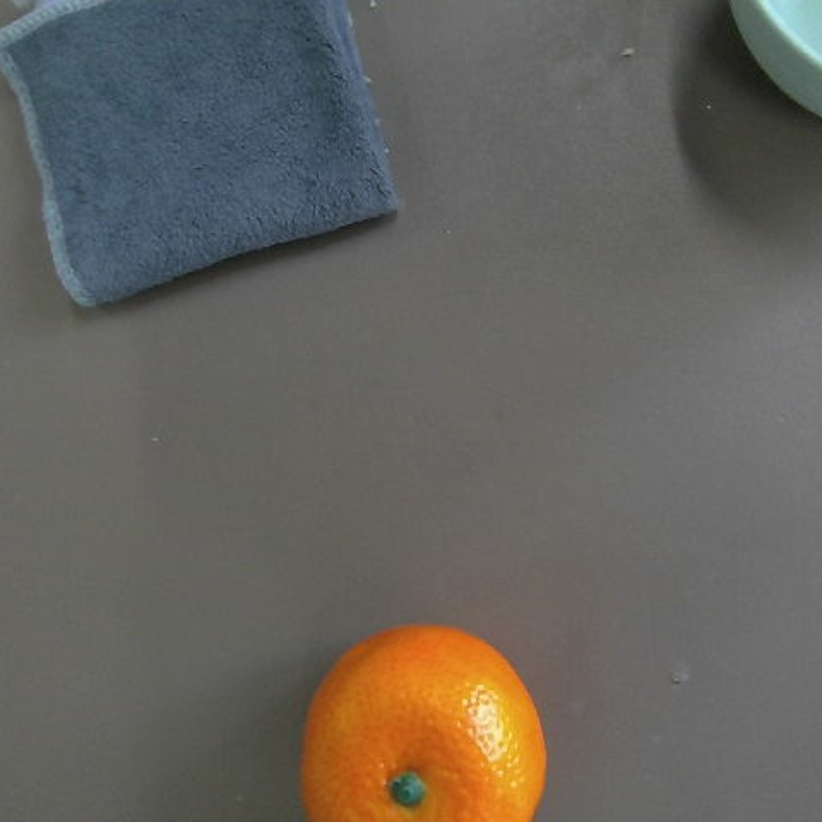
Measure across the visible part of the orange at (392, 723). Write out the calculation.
Real size ≈ 6.7 cm
Edges: (307, 723), (540, 723)
Size in the image = 540 - 307 = 233 px
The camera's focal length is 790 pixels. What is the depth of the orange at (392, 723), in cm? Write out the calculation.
Depth = focal length × real size / size in the image = 790 × 6.7 / 233 = 22.7 cm
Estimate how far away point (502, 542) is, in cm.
27.2
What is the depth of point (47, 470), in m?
0.289
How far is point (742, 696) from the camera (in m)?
0.260
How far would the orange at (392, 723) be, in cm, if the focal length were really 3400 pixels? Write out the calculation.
Depth = focal length × real size / size in the image = 3400 × 6.7 / 233 = 97.8 cm
